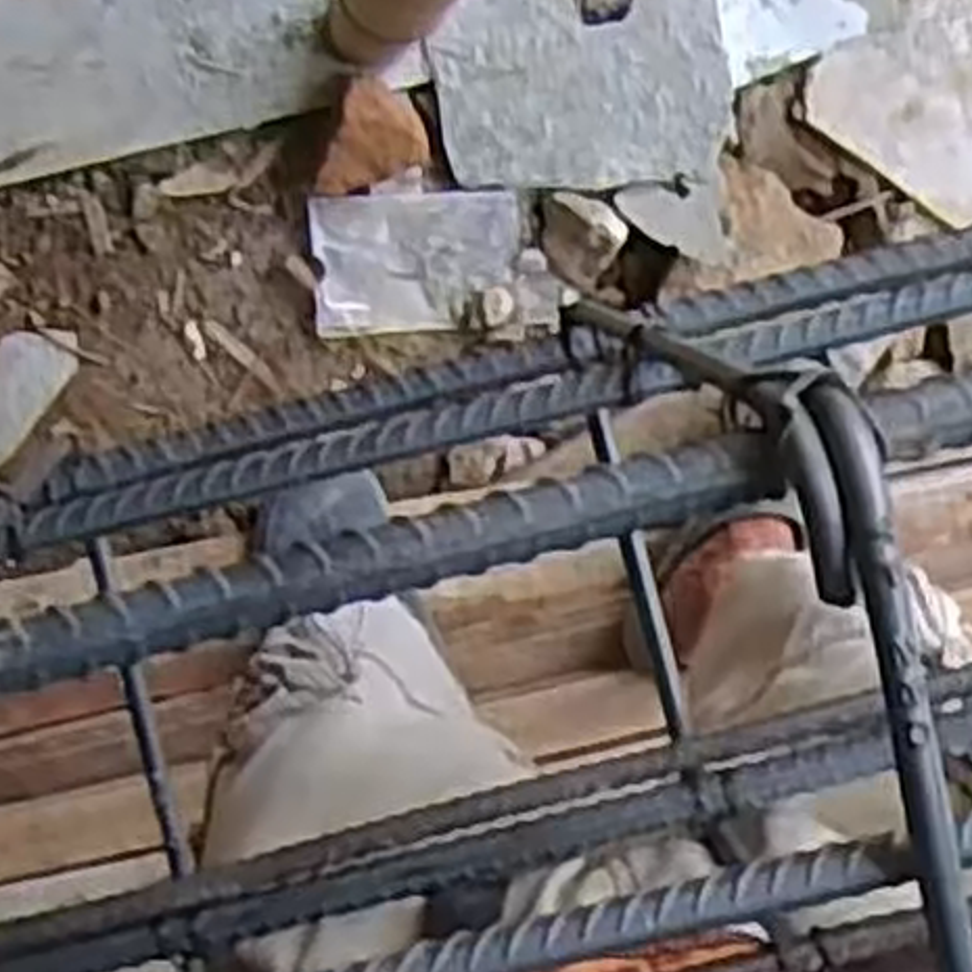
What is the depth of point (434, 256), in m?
1.30
